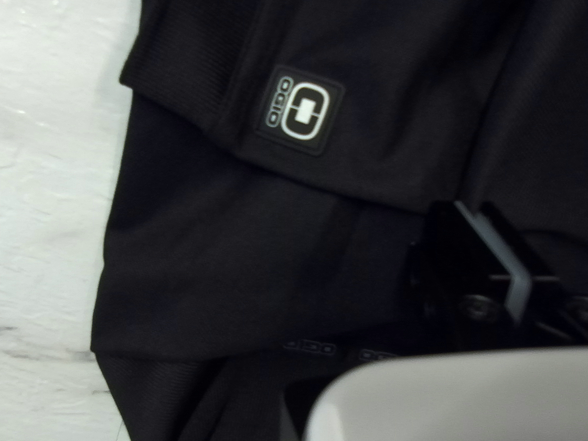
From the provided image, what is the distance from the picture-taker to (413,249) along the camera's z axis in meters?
0.152

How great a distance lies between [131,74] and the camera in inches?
6.00

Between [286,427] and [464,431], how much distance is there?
3.6cm

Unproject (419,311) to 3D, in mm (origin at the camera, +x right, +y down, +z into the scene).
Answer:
(32, 23, 146)

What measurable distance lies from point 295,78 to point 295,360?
4.36 inches

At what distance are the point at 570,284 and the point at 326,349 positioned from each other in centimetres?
8.8

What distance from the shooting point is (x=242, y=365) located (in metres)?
0.211

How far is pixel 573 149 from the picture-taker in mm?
183

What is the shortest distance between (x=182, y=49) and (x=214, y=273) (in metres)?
0.066

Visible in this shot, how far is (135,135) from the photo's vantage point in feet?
0.557

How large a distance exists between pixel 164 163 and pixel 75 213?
0.129 ft

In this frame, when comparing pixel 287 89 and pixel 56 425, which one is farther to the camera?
pixel 56 425

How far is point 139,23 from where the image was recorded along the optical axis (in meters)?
0.167

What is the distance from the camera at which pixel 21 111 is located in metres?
0.169

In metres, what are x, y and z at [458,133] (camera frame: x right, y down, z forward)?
(0.048, -0.026, 0.170)

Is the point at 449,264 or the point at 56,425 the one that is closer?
the point at 449,264

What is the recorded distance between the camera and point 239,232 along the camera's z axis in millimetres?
168

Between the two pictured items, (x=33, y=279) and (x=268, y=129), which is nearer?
(x=268, y=129)

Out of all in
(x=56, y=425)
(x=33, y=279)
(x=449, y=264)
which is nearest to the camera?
(x=449, y=264)

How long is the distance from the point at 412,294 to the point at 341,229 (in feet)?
0.097

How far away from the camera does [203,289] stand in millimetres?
169

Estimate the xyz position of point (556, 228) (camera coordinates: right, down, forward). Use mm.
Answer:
(83, 3, 187)

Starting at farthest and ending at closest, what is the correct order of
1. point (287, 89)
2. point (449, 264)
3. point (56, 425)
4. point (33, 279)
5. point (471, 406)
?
point (56, 425)
point (33, 279)
point (287, 89)
point (449, 264)
point (471, 406)
